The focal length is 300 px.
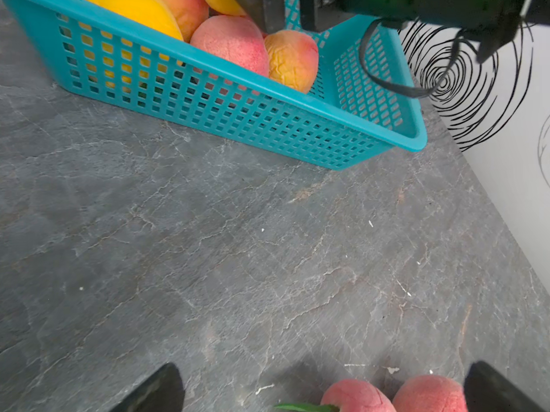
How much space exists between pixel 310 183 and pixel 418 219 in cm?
18.0

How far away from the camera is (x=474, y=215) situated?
1.546ft

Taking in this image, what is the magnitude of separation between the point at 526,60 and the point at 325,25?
52.5 centimetres

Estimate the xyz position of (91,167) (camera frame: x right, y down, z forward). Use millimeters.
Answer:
(-136, -27, 254)

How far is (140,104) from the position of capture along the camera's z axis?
0.899ft

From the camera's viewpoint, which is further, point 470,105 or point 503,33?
point 470,105

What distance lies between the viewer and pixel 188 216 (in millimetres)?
268

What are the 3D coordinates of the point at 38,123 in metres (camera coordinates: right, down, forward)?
(-0.171, -0.057, 0.253)

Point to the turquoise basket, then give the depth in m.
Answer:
(221, 107), 0.259 m

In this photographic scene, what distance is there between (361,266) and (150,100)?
25.1 cm

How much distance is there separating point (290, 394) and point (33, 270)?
193 millimetres

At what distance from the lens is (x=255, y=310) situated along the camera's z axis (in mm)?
256

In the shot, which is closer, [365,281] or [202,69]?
[202,69]

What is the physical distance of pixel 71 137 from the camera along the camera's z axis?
0.846ft

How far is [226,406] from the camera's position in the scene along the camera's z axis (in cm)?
21.9

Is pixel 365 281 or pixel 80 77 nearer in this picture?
pixel 80 77

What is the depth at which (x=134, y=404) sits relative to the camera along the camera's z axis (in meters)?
0.081

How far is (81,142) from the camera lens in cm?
25.9
